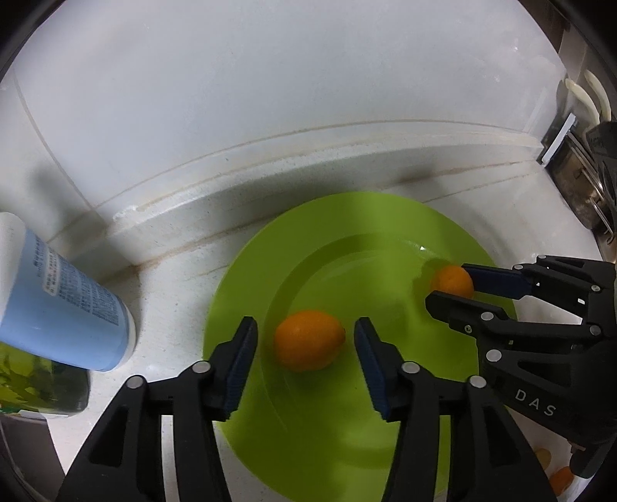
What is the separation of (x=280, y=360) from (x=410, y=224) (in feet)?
0.435

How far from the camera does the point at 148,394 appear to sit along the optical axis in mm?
62

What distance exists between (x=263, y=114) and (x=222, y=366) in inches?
5.37

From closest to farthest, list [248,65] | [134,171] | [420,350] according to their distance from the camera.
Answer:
[248,65], [134,171], [420,350]

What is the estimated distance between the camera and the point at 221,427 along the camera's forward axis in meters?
0.098

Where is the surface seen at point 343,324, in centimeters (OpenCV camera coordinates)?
(2.4, 3.9, 14.4)

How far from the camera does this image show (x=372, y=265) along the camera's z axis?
0.162 m

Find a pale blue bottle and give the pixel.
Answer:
(58, 297)

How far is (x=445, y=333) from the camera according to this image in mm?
140

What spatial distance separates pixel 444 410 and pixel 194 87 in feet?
0.598

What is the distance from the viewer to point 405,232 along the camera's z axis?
0.166m

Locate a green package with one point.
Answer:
(35,382)

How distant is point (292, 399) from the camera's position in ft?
0.392

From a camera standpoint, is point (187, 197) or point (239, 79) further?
point (187, 197)

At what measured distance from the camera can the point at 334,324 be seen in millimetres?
122

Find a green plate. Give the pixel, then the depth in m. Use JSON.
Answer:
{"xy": [386, 433], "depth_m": 0.111}

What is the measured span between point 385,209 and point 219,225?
12.7 cm

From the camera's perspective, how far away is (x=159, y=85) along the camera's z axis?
7.7 cm

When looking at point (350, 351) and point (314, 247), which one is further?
point (314, 247)

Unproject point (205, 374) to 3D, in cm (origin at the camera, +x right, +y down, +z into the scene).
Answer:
(-3.6, 4.0, 7.3)
